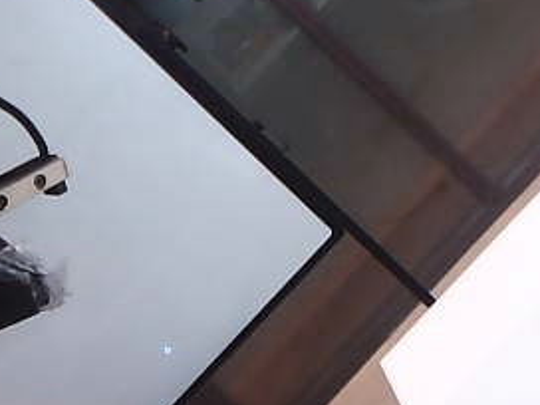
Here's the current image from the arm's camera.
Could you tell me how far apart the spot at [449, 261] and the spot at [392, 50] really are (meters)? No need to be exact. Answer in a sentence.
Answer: The spot at [449, 261] and the spot at [392, 50] are 0.6m apart.
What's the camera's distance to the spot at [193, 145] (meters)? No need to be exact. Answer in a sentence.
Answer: Seen from the camera, the spot at [193, 145] lies at a depth of 1.3m.
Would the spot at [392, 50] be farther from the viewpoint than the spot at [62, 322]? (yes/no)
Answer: yes
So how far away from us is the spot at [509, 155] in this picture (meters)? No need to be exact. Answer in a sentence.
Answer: Along the camera's viewing axis, the spot at [509, 155] is 2.5m out.
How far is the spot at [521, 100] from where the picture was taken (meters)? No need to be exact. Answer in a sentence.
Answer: The spot at [521, 100] lies at roughly 2.4m from the camera.
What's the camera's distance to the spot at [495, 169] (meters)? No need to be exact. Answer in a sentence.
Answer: The distance between the camera and the spot at [495, 169] comes out to 2.5m.
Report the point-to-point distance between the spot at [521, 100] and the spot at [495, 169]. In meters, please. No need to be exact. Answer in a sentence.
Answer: The vector from the spot at [521, 100] to the spot at [495, 169] has a length of 0.2m.
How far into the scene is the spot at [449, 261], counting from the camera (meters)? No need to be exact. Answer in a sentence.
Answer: The distance between the camera and the spot at [449, 261] comes out to 2.5m.
